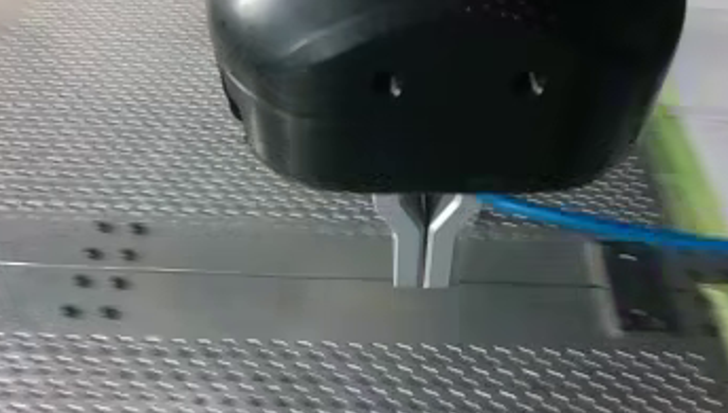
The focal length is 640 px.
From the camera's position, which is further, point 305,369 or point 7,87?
point 7,87

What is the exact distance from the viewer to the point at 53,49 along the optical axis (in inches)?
30.02

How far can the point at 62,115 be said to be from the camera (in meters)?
0.686

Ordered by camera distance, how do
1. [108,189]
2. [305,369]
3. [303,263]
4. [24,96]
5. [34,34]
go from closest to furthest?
[305,369], [303,263], [108,189], [24,96], [34,34]

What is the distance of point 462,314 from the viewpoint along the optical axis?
53.4cm

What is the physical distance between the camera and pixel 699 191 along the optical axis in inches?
25.53

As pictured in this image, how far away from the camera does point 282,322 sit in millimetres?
520

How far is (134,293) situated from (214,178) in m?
0.146

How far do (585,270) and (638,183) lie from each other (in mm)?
138

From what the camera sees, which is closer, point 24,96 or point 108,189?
point 108,189

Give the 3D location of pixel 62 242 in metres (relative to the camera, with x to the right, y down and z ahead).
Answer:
(-0.264, 0.032, 0.567)

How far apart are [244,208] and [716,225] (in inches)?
17.81

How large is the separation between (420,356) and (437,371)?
18 mm

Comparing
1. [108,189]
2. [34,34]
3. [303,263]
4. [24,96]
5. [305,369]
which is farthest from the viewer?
[34,34]

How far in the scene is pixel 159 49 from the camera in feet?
2.537

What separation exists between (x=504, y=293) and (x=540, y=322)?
0.039m

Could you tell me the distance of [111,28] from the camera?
79.8 centimetres

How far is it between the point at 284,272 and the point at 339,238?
0.062 m

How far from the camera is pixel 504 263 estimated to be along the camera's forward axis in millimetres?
575

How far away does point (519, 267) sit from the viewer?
0.572 meters

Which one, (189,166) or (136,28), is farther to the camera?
(136,28)

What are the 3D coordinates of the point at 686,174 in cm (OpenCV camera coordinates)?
(33.3, -3.2, 66.4)

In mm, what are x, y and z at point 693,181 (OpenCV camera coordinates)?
(336, -26, 657)
